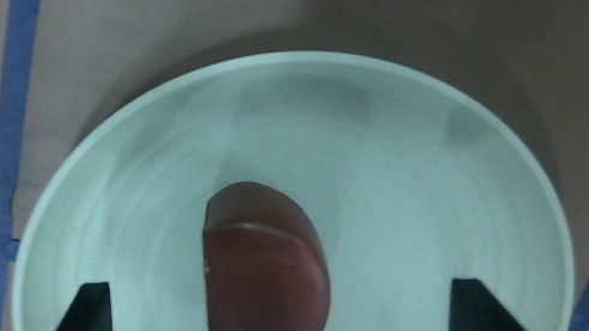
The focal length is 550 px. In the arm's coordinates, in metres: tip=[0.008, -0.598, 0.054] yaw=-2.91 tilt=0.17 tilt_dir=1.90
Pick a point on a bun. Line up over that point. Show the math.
Bun: at (265, 279)
Where the gripper would land: (272, 264)
Gap right in the image ≈ -0.002 m
Gap up in the image ≈ -0.005 m
Image right, in the arm's axes = (cos(yaw), sin(yaw)) = (cos(-2.91), sin(-2.91)) = (-0.973, -0.230)
Image up, in the arm's axes = (-sin(yaw), cos(yaw)) = (0.230, -0.973)
Move = gap right × image right + gap up × image up = -0.002 × (-0.973, -0.230) + (-0.005) × (0.230, -0.973) = (0.001, 0.005) m
Target = tip + move = (0.008, -0.598) + (0.001, 0.005) = (0.009, -0.593) m
Distance to move = √(0.001² + 0.005²) = 0.005 m
Lined up before the move (within 0.02 m)? 0.005 < 0.02, so yes
